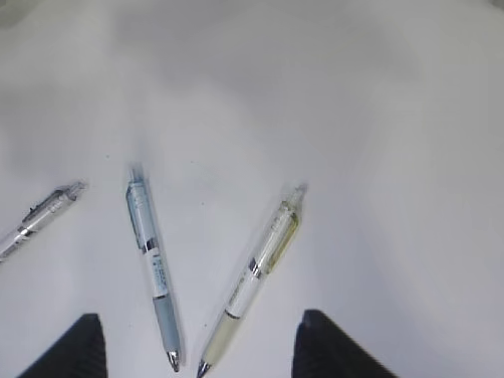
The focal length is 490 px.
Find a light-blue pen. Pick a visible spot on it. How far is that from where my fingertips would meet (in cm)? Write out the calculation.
Where the fingertips would meet: pixel (195, 325), depth ≈ 12.1 cm
Light-blue pen: pixel (140, 205), depth ≈ 34.4 cm
Forward = object depth - fingertip depth = 34.4 - 12.1 = 22.3 cm
Right of the fingertips ≈ -4.1 cm
Down from the fingertips ≈ -3.7 cm
Straight-line distance = √(forward² + right² + down²) = √(22.3² + (-4.1)² + (-3.7)²) = 23.0 cm
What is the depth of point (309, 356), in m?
0.104
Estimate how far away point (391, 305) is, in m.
0.308
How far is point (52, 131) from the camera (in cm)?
37.0
